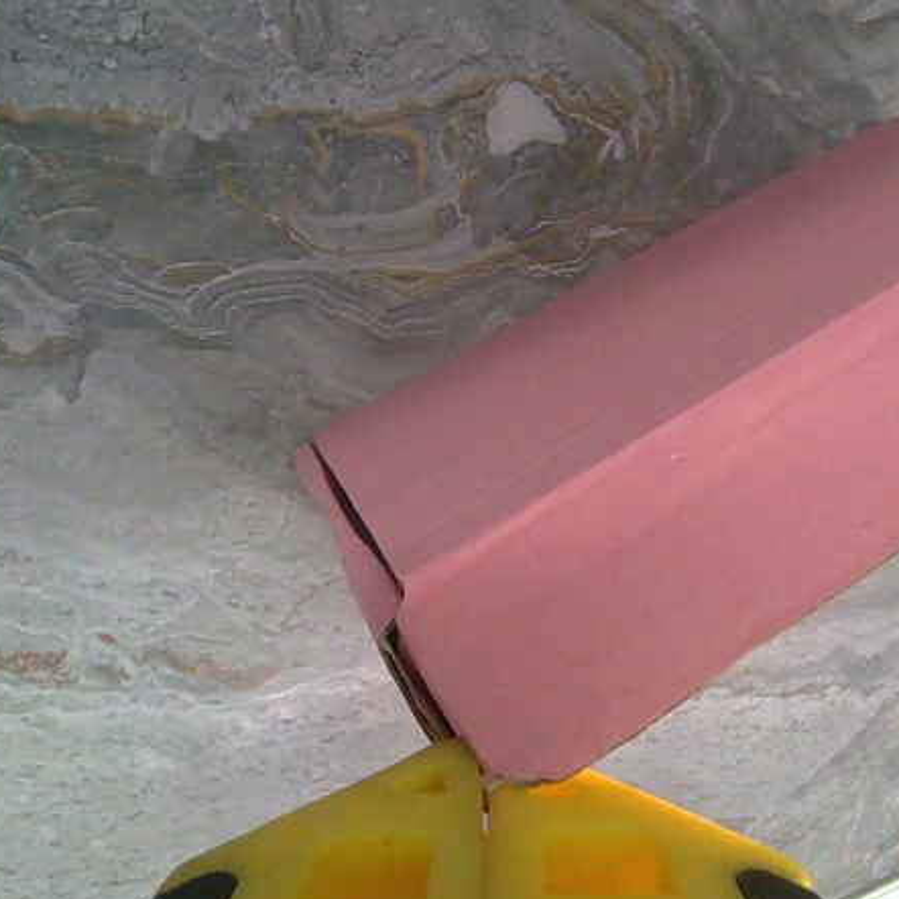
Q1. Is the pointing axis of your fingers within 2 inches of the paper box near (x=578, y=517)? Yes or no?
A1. Yes

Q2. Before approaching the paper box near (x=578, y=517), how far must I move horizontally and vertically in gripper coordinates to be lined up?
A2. Right 0.5 inches; up 1.1 inches

